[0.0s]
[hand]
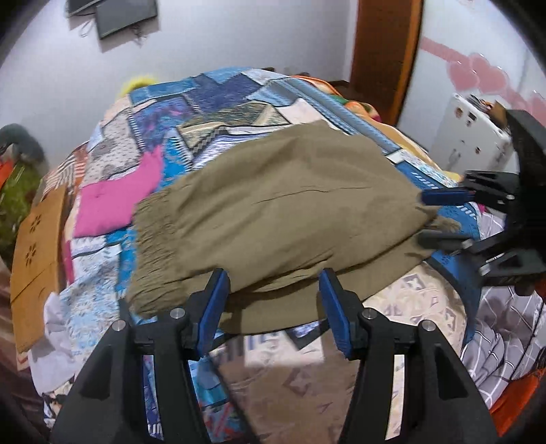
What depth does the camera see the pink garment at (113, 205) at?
33.7 centimeters
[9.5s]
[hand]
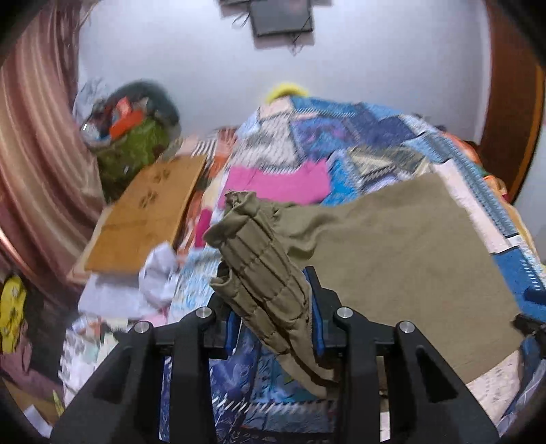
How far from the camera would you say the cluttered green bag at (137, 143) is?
109.7 centimeters
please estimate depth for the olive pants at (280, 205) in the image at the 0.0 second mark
17.5 centimeters
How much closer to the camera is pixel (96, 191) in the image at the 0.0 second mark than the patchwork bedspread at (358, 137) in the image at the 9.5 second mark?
23.8 centimeters
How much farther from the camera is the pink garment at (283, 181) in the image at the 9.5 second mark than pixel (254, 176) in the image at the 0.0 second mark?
29.6 centimeters
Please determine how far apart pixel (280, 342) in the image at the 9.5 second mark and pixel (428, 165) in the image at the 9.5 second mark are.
54.5 centimeters
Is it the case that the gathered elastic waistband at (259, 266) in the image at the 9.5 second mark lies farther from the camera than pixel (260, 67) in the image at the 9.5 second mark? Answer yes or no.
No
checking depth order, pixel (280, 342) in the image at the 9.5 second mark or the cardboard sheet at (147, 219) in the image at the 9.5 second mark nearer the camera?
Pixel (280, 342) in the image at the 9.5 second mark
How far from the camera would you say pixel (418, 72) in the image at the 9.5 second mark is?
109.3 centimeters
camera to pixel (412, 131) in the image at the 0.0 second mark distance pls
114.0 centimeters
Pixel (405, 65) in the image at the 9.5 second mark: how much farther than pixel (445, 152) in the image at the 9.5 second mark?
64.5 centimeters
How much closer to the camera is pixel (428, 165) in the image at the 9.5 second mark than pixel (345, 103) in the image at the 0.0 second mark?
7.2 centimeters
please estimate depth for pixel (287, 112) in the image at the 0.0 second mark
46.1 centimeters
